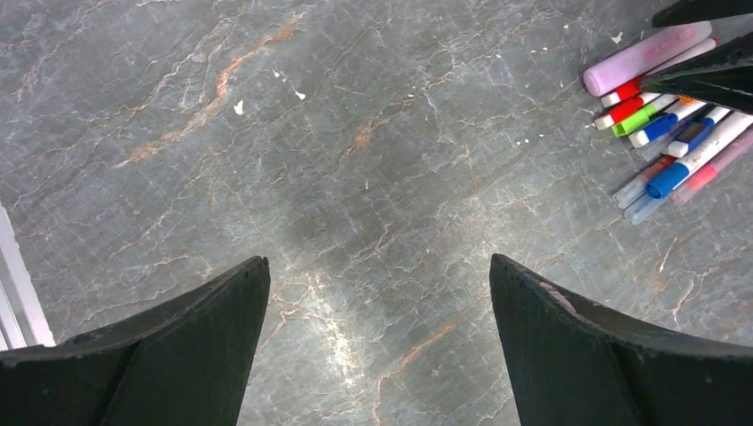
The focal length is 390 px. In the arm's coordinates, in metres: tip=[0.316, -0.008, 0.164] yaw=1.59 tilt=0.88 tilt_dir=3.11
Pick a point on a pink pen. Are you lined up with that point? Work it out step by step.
Pink pen: pixel (673, 40)
Spot straight below the gripper: (367, 237)
Error right in the picture: about 0.252 m
Error up in the picture: about 0.159 m
Picture right, in the arm's axes = (cos(yaw), sin(yaw)) = (cos(1.59), sin(1.59)) = (-0.019, 1.000)
Picture up, in the arm's axes = (-sin(yaw), cos(yaw)) = (-1.000, -0.019)
Move = error right * picture right + error up * picture up = 0.252 * (-0.019, 1.000) + 0.159 * (-1.000, -0.019) = (-0.164, 0.249) m
New position = tip + move = (0.316, -0.008) + (-0.164, 0.249) = (0.152, 0.241) m
Length of the move = sqrt((-0.164)^2 + 0.249^2) = 0.298 m
Lined up (within 0.02 m)? 0.298 >= 0.02, so no
